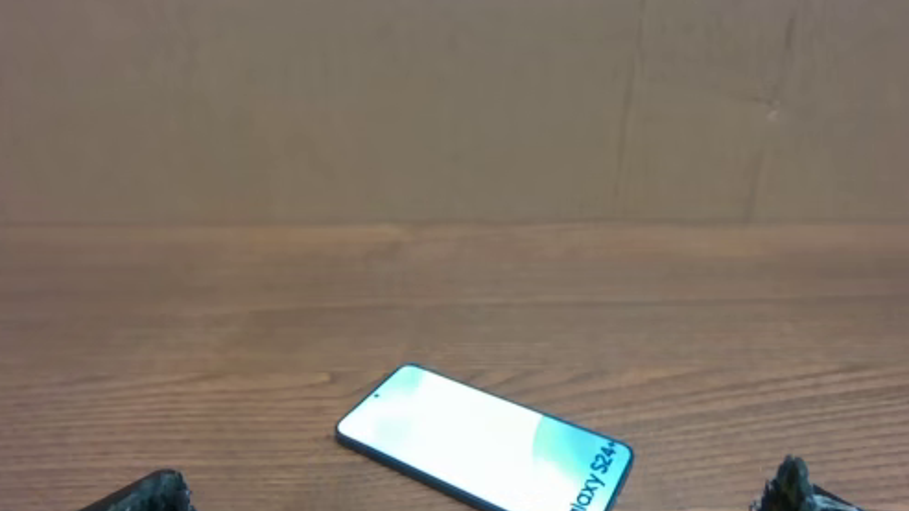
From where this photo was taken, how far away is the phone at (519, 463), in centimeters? 32.1 cm.
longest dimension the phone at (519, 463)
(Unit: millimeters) 156 mm.
